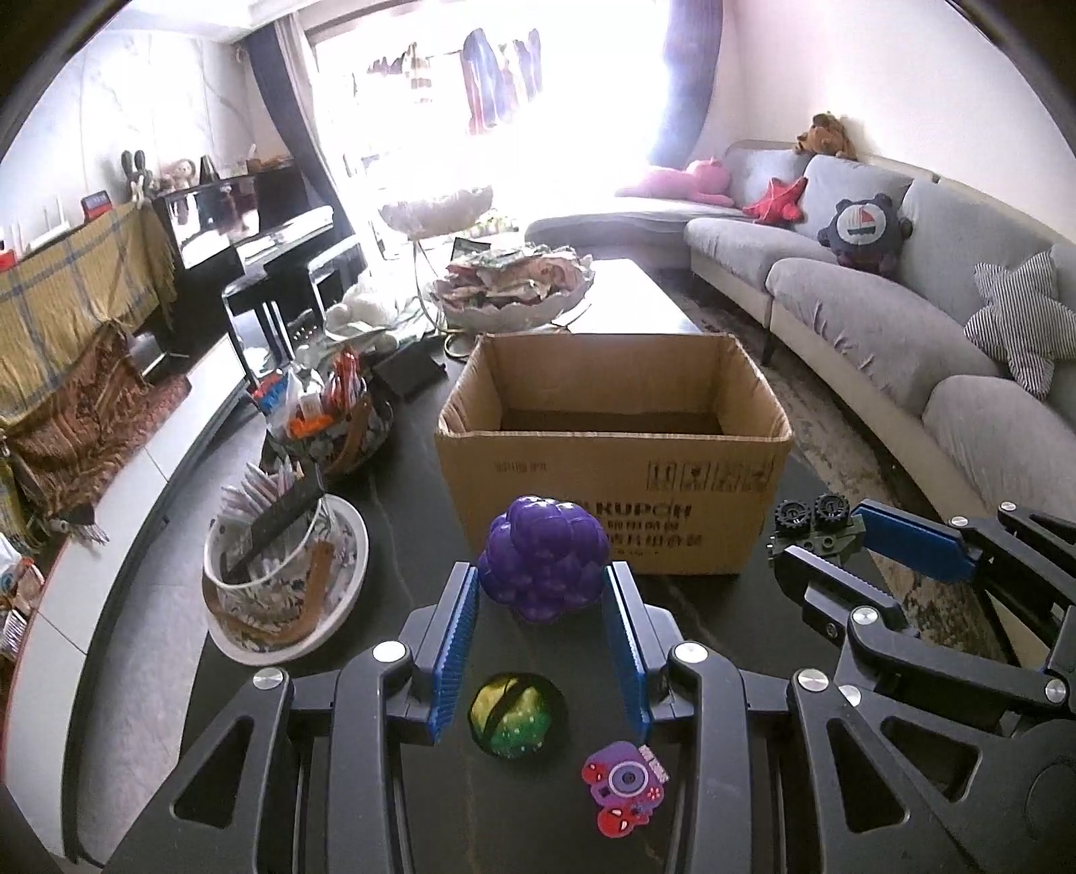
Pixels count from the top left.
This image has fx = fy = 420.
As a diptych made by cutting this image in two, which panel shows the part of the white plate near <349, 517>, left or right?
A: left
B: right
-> A
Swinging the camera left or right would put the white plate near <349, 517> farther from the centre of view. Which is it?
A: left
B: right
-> B
